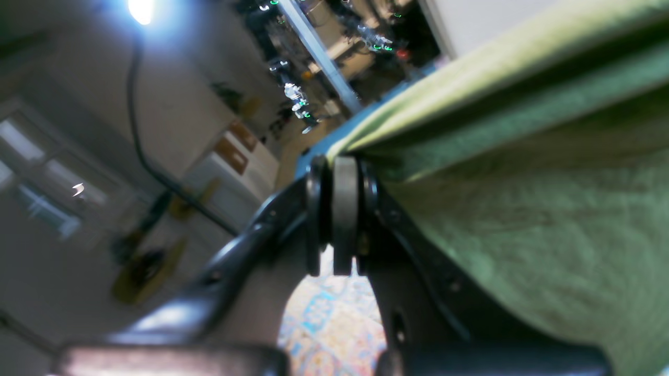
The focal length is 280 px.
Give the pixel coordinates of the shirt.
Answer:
[522, 209]

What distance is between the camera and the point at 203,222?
3235 millimetres

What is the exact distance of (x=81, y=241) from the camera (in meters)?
2.459

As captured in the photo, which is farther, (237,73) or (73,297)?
(237,73)

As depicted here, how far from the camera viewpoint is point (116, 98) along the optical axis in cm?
301.4

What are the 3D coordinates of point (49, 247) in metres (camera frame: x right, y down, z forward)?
(-2.396, 0.469, 2.307)

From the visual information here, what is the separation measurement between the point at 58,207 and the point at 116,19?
2.193 metres

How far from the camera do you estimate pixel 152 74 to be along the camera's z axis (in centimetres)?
332.0

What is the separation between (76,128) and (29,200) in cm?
78.4

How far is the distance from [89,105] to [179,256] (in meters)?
1.775

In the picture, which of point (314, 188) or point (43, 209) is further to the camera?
point (43, 209)

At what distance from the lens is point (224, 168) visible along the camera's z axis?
3288 millimetres

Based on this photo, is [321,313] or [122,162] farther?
[122,162]

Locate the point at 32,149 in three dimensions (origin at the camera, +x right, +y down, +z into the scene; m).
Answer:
(-2.770, -0.375, 2.510)

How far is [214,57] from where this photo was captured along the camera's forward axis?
12.617 feet

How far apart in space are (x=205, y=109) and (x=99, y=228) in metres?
1.819

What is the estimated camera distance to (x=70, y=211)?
252.0 cm

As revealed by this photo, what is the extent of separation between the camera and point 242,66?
3978 mm
